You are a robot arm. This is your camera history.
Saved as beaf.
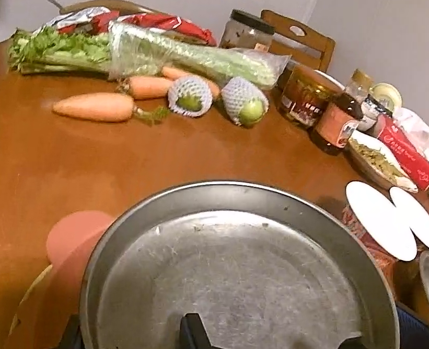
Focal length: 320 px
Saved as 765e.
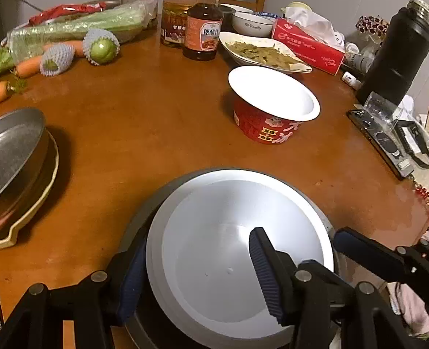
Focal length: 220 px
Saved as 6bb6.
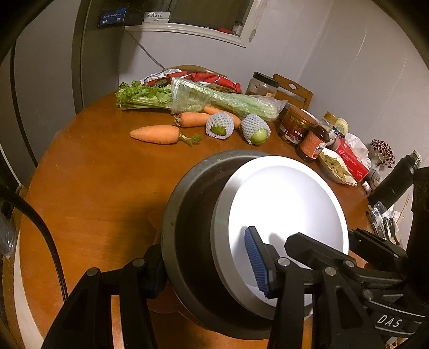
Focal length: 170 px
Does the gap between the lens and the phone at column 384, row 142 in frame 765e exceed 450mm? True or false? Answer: False.
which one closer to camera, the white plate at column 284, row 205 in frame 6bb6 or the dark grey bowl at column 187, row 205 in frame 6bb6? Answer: The dark grey bowl.
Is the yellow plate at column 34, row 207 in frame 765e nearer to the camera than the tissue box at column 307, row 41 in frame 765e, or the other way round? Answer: The yellow plate.
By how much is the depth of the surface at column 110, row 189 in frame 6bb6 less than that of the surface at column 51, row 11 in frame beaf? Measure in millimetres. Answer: 891mm.
